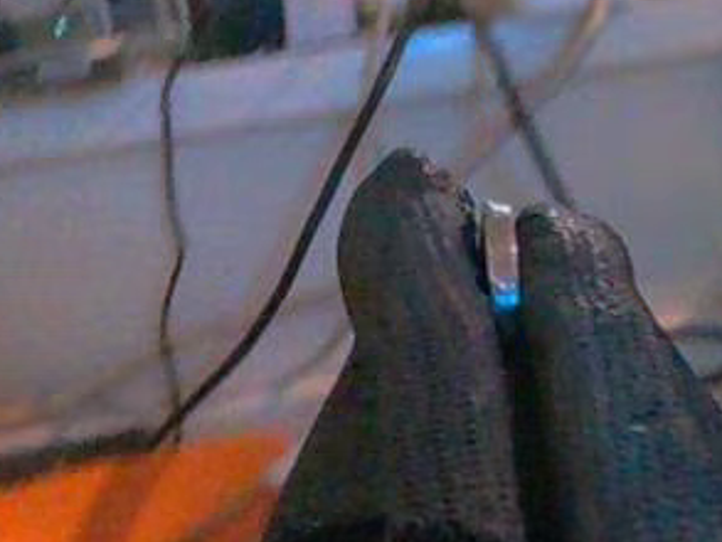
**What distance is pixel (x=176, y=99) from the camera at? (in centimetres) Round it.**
52

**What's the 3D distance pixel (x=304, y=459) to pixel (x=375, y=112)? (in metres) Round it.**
0.45

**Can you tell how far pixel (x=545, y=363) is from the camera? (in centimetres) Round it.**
7

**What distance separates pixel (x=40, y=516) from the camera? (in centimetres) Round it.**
46

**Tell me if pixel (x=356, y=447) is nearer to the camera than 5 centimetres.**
no

